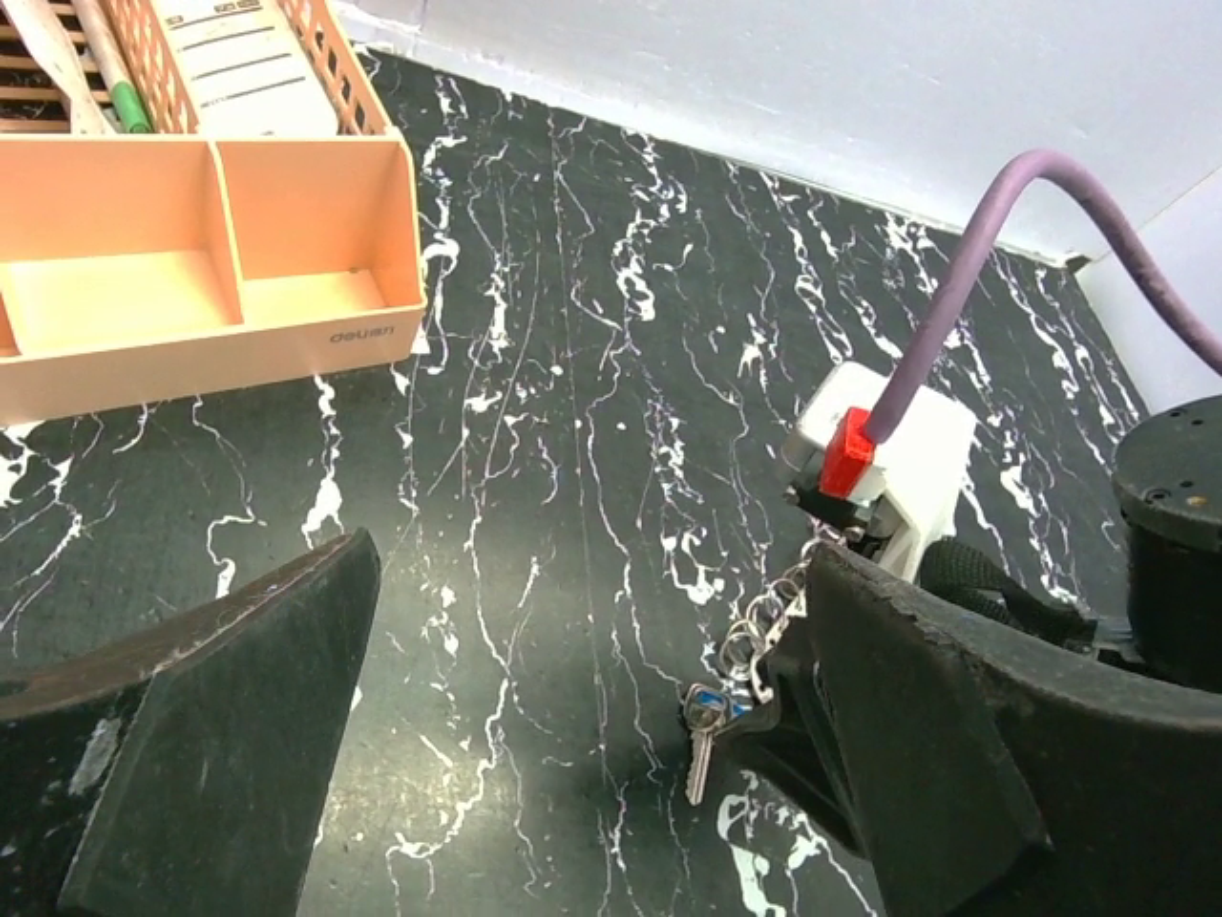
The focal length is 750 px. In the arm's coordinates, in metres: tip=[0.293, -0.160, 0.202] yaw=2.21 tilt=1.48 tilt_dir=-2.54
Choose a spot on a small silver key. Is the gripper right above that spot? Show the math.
Small silver key: pixel (707, 707)
Spot straight below the gripper: (398, 761)
Offset right in the image: about 0.140 m
Offset up in the image: about 0.037 m
Image right, in the arm's axes = (cos(yaw), sin(yaw)) = (cos(2.21), sin(2.21)) = (-0.597, 0.803)
Image up, in the arm's axes = (-sin(yaw), cos(yaw)) = (-0.803, -0.597)
Move = offset right * image right + offset up * image up = 0.140 * (-0.597, 0.803) + 0.037 * (-0.803, -0.597) = (-0.113, 0.090) m
New position = tip + move = (0.293, -0.160) + (-0.113, 0.090) = (0.180, -0.070) m
Distance to move = sqrt((-0.113)^2 + 0.090^2) = 0.144 m
Lined up (within 0.02 m)? 0.144 >= 0.02, so no
